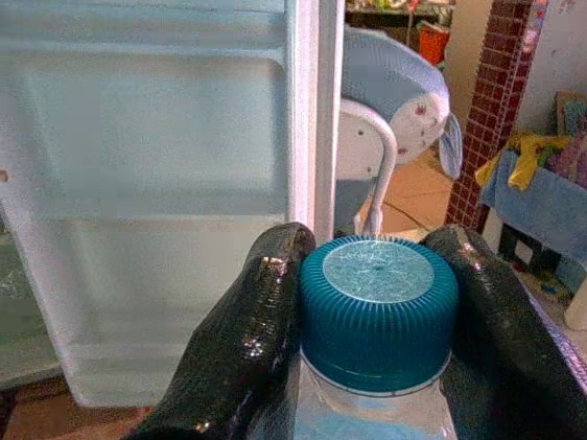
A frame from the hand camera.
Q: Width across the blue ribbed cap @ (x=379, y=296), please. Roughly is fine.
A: My estimate is 3 centimetres.
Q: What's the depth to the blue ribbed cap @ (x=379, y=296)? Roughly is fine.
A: Estimated at 7 centimetres.
